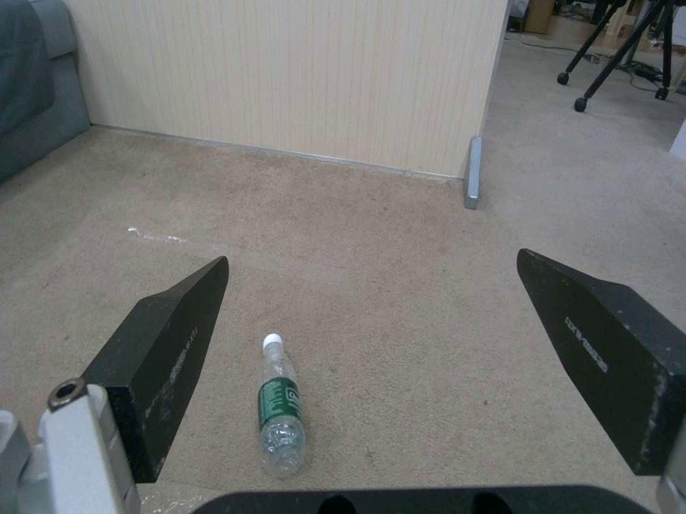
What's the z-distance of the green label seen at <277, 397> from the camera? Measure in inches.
18.7in or so.
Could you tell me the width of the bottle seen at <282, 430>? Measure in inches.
2.2in wide.
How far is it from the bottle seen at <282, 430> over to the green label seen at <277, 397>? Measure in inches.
It's about 1.5in.
